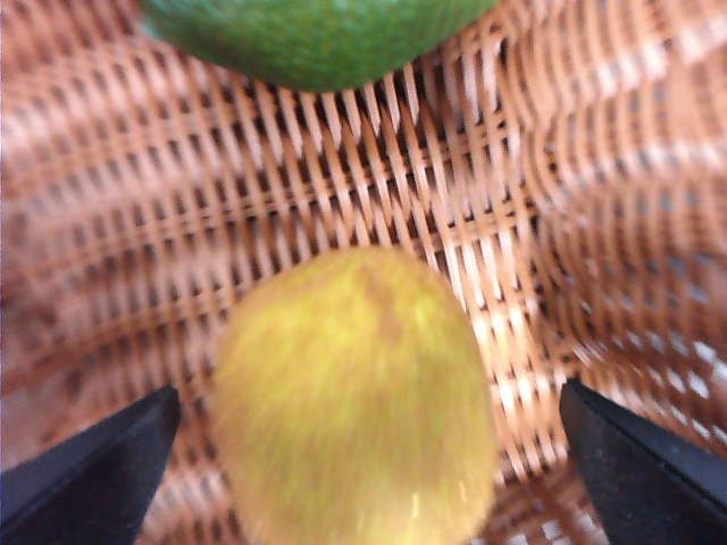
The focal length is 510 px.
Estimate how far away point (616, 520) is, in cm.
10.0
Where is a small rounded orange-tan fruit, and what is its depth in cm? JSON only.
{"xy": [359, 399], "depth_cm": 9.0}
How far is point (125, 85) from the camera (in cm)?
12.9
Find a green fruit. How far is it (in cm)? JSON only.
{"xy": [312, 34], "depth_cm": 9.1}
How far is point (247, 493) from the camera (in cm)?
9.5
